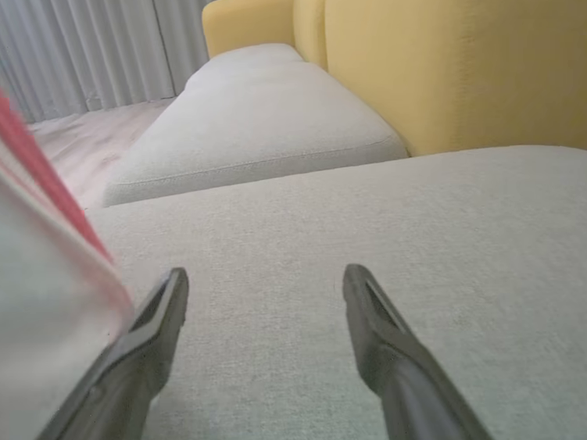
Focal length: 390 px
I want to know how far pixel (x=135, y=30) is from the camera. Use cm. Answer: 345.7 centimeters
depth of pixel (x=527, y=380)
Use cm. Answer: 19.3 centimeters
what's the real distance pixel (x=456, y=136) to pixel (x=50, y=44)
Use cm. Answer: 399.0 centimeters
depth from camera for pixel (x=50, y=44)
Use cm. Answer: 340.2 centimeters
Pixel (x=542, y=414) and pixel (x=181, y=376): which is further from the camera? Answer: Pixel (x=181, y=376)
